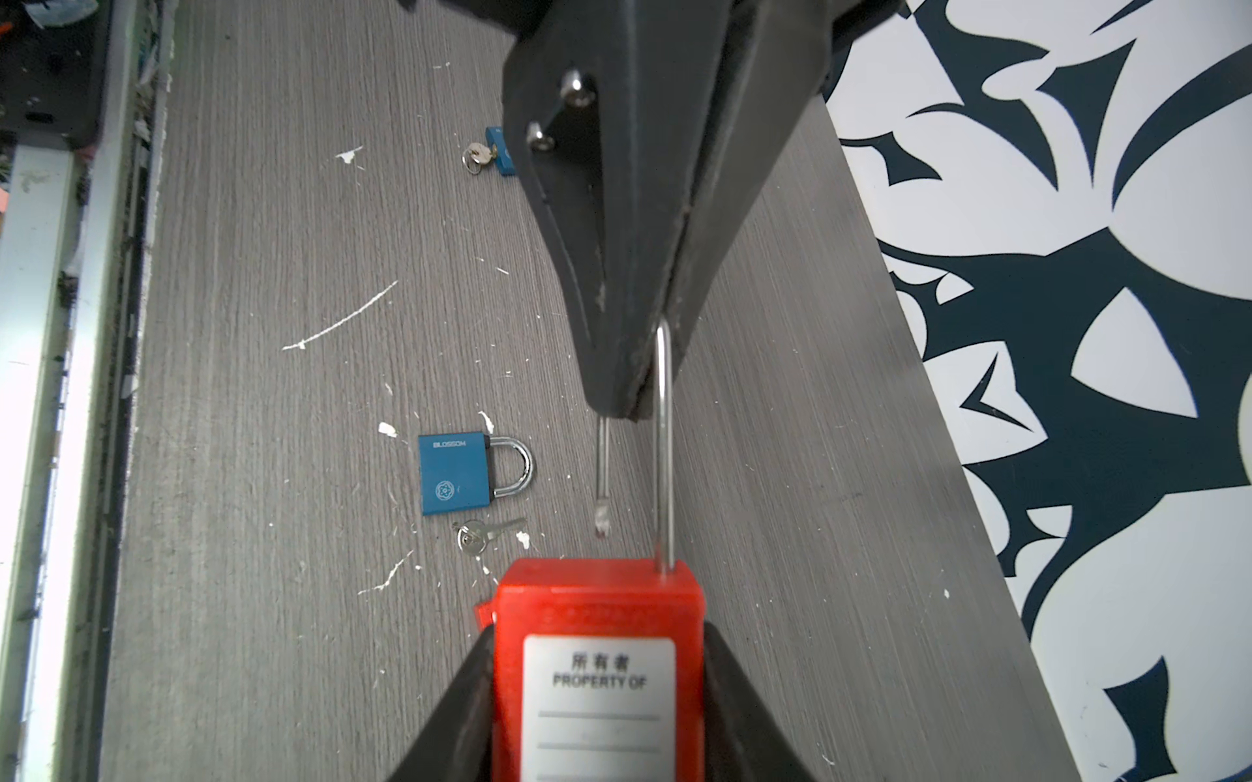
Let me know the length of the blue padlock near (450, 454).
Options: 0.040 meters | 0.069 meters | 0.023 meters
0.069 meters
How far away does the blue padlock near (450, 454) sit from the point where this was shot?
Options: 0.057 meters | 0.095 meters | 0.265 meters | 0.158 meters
0.265 meters
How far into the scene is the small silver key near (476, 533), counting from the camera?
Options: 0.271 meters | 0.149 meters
0.271 meters
